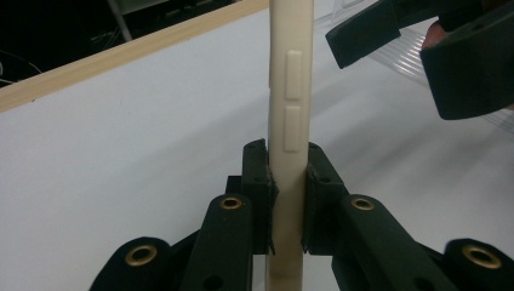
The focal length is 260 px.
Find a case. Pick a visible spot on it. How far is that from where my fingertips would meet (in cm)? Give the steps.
Where the fingertips would meet: at (279, 163), depth ≈ 11.4 cm
Case: at (291, 121), depth ≈ 8.2 cm
Forward = object depth - fingertip depth = 8.2 - 11.4 = -3.2 cm
Right of the fingertips ≈ 0.1 cm
Down from the fingertips ≈ -1.5 cm
Total distance = √(forward² + right² + down²) = √((-3.2)² + 0.1² + (-1.5)²) = 3.5 cm
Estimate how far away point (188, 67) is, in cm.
32.5
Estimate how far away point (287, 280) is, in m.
0.09
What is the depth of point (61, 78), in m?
0.35
